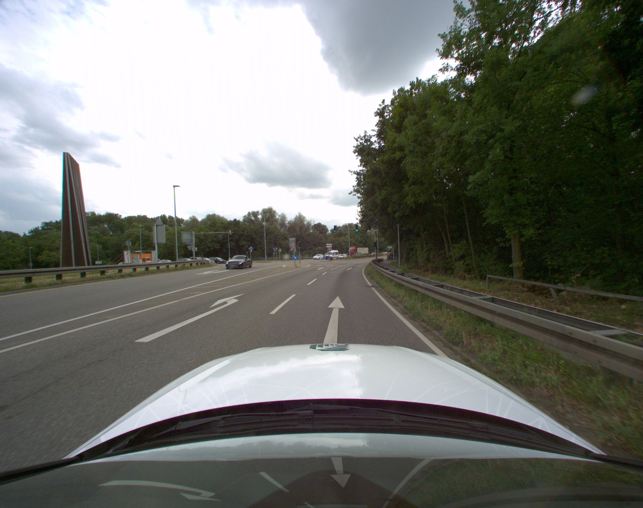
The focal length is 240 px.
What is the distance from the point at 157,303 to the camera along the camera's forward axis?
733 cm

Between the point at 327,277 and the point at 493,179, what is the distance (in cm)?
1088

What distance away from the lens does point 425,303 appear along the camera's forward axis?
620cm

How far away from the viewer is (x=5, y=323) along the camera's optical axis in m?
5.15

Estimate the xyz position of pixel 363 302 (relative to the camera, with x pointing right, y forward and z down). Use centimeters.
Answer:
(121, 770, 157)

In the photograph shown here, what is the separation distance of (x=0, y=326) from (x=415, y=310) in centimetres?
894

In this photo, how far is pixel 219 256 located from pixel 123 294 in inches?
2910

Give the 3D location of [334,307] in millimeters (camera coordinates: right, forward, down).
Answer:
(231, 6890, 1553)

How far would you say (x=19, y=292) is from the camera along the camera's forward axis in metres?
9.13

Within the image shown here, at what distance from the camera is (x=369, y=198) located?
56.9 feet

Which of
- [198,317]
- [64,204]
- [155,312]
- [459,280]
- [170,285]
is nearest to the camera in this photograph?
[198,317]

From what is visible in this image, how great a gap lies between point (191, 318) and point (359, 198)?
13.9m

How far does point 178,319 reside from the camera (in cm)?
544

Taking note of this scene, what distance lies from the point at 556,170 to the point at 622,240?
9.28ft

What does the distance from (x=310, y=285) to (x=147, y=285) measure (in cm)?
806

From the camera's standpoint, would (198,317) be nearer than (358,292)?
Yes

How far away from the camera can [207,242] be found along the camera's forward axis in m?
69.4

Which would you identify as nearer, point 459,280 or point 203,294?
point 203,294

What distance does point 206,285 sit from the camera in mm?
12046

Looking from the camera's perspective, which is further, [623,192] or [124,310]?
[623,192]

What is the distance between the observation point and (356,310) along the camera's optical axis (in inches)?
257

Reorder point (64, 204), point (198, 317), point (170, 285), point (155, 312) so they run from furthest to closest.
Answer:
point (64, 204), point (170, 285), point (155, 312), point (198, 317)

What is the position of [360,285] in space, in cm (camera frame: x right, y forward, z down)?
(174, 1212, 164)
